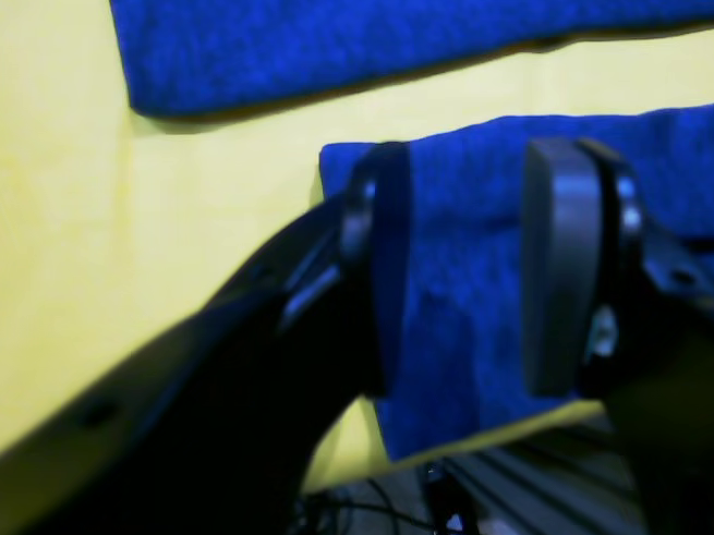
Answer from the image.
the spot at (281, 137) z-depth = 17.3 cm.
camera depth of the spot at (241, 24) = 17.3 cm.
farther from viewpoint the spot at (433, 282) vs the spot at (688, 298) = The spot at (433, 282).
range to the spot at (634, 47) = 17.8 cm.
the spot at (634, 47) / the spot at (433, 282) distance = 10.5 cm.
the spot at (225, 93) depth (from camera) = 17.0 cm.
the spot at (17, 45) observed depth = 17.3 cm.
